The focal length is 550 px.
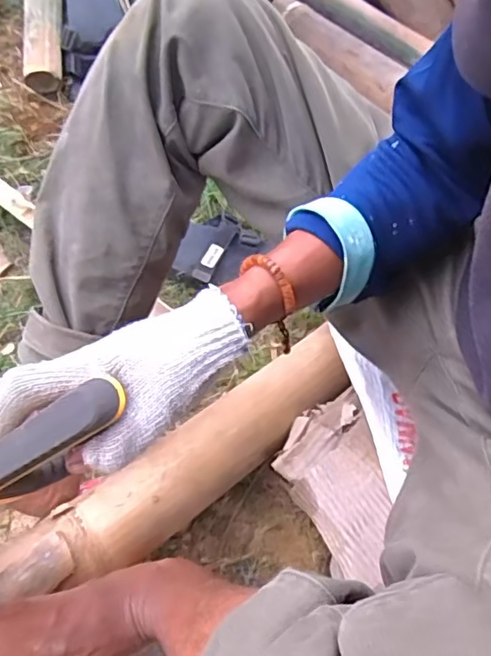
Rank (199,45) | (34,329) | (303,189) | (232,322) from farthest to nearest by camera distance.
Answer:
(34,329) → (303,189) → (199,45) → (232,322)

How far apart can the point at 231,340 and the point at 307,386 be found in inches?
12.65

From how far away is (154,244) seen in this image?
47.8cm

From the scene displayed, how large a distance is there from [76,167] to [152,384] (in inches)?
9.36

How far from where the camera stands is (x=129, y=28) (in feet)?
1.390

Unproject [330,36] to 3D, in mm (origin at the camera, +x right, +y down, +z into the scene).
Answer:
(127, -444, 826)

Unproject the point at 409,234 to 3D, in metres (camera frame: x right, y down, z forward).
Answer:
(0.116, -0.067, 0.394)

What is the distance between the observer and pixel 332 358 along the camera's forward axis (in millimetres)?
672

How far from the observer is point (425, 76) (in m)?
0.359

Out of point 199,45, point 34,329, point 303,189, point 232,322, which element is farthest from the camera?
point 34,329

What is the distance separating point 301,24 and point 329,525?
720 mm

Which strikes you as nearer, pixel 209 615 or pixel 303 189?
pixel 209 615

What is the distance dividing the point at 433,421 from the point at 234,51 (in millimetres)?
316

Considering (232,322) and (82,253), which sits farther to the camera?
(82,253)

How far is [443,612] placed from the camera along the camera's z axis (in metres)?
0.181

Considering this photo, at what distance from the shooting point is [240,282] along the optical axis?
368mm

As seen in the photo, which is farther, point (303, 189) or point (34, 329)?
point (34, 329)

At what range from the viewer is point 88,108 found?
0.441 m

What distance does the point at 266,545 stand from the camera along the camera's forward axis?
65.7 centimetres

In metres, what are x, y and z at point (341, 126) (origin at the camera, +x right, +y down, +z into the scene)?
(0.080, -0.173, 0.470)

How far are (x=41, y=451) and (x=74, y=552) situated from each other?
241 millimetres

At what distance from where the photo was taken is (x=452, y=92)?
34.3 centimetres

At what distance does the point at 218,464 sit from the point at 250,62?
1.263 feet
